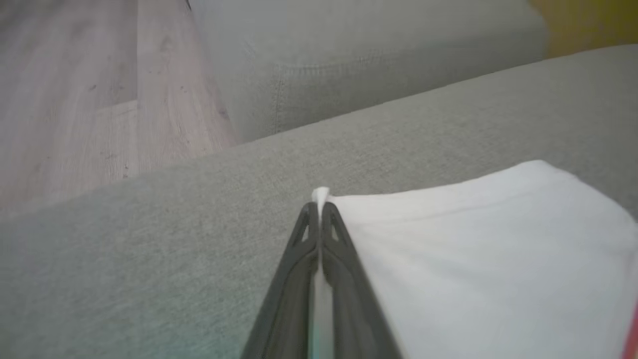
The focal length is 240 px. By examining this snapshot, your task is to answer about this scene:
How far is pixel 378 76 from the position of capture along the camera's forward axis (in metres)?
0.30

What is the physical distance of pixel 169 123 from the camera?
2.290 ft

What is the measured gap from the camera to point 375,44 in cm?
29.8

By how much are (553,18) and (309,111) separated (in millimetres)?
541

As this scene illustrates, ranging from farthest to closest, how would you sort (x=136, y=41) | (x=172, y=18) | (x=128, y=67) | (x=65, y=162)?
(x=172, y=18), (x=136, y=41), (x=128, y=67), (x=65, y=162)

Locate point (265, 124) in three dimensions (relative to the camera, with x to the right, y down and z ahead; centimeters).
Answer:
(-6.6, -8.2, 30.3)

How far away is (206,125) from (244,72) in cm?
45.4

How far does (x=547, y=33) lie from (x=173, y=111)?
2.983 ft

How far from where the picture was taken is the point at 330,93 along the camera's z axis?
11.27 inches

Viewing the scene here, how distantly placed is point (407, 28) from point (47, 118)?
3.377ft

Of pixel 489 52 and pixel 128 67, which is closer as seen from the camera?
pixel 489 52

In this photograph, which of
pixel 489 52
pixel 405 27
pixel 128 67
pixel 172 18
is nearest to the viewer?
pixel 405 27

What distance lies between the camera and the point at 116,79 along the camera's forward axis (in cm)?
82.3

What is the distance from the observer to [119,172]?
0.59 metres

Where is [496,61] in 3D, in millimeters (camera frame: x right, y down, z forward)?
(270, -198, 361)

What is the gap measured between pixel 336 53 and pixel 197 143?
511mm

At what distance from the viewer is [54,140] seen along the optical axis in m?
0.65

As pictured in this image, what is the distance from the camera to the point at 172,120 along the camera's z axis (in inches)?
27.79

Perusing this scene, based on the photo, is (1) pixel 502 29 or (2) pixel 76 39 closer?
(1) pixel 502 29

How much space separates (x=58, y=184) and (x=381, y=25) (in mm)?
796

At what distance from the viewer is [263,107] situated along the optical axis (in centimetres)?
29.5

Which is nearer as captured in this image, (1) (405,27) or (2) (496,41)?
(1) (405,27)

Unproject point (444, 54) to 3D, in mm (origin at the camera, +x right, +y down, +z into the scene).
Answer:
(170, -185, 324)
